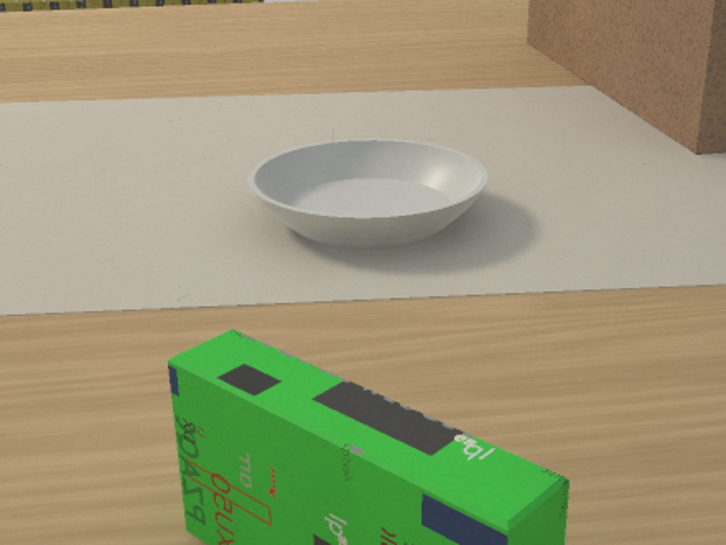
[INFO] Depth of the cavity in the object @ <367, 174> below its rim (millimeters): 11
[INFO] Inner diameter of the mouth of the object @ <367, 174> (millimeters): 75
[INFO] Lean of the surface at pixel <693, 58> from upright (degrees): 0
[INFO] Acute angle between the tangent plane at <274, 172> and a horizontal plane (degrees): 56
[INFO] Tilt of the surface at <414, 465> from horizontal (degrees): 1
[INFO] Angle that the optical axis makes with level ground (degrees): 24
